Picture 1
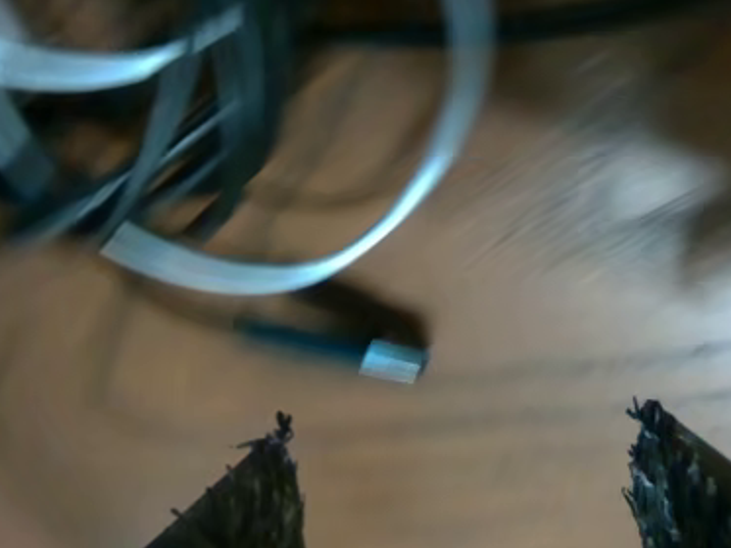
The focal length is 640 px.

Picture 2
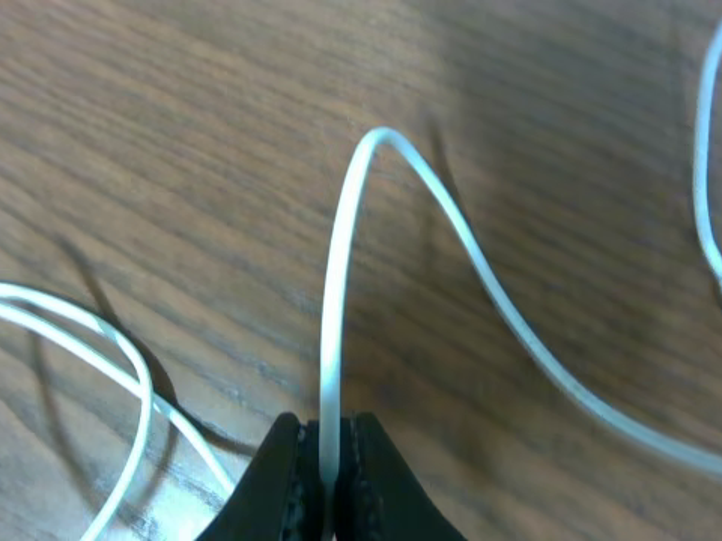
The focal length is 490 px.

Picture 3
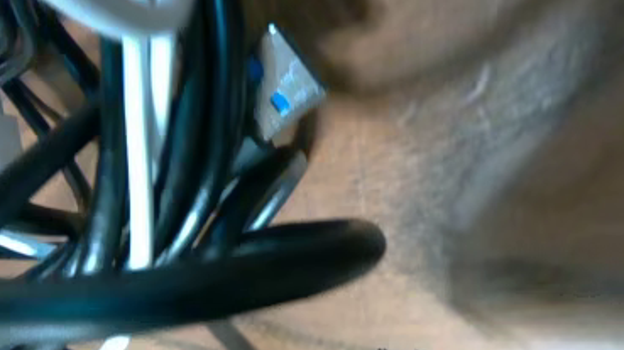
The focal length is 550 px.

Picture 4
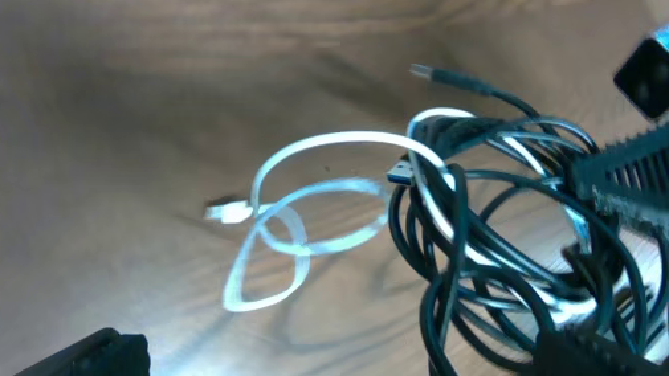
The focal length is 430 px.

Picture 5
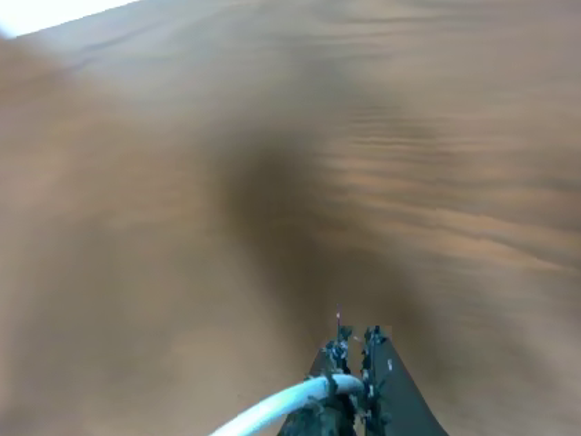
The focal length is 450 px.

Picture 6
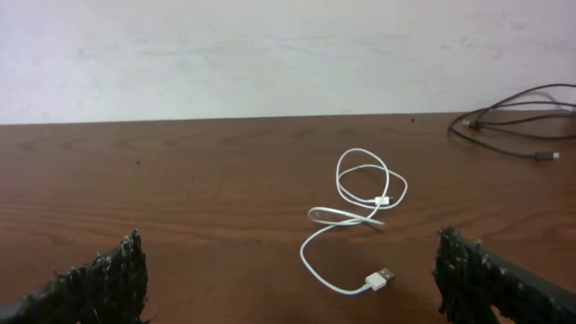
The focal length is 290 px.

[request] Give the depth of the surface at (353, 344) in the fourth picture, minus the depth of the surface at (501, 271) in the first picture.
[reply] 0.230 m.
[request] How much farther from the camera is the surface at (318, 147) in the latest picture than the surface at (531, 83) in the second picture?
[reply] 0.353 m.
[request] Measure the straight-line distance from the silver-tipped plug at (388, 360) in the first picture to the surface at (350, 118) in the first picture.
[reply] 0.059 m.
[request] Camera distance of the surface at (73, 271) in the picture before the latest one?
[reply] 0.473 m.
